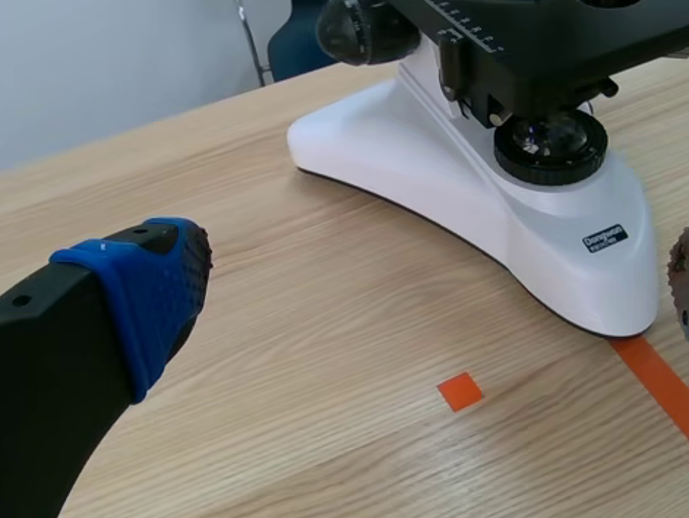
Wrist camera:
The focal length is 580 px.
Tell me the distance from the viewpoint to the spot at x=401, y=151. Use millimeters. 384
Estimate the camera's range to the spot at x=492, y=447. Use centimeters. 29.6
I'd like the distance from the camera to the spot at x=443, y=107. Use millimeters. 373
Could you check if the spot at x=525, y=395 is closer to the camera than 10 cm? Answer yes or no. no
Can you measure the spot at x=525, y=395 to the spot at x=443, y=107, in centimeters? 18.9
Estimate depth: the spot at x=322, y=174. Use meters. 0.449
